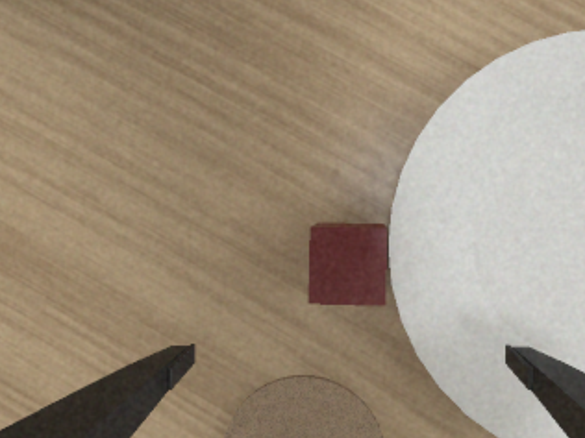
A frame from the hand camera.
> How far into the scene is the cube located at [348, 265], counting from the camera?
Its depth is about 23.7 cm.
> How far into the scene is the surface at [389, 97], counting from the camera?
Its depth is about 26.9 cm.
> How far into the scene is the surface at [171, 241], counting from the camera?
Its depth is about 29.9 cm.
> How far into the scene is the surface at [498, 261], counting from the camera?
Its depth is about 25.8 cm.
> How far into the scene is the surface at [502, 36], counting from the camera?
Its depth is about 25.4 cm.
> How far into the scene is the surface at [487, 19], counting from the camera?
Its depth is about 25.6 cm.
